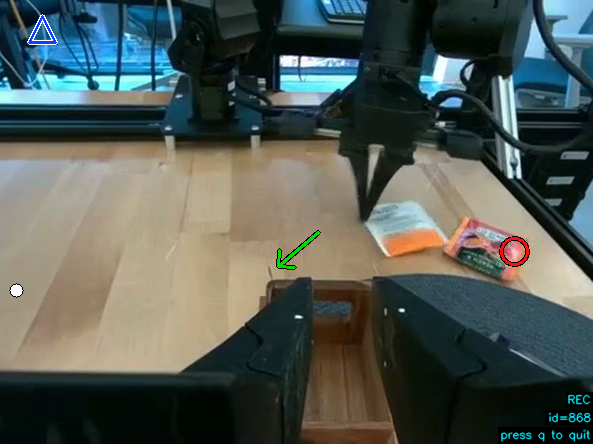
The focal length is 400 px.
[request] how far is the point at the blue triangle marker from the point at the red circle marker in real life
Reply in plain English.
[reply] The point at the red circle marker and the point at the blue triangle marker are 88.8 inches apart.
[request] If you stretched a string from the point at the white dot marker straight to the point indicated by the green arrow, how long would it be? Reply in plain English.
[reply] The estimated distance from the point indicated by the green arrow to the point at the white dot marker is 8.2 inches.
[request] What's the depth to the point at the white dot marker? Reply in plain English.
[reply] Judging by eye, the point at the white dot marker is 12.5 inches from the camera.
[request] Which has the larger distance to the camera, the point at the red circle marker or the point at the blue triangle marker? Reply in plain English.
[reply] Between the point at the red circle marker and the point at the blue triangle marker, the one lying at greater depth is the point at the blue triangle marker.
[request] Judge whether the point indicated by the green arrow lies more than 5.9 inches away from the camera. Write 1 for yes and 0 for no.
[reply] 1
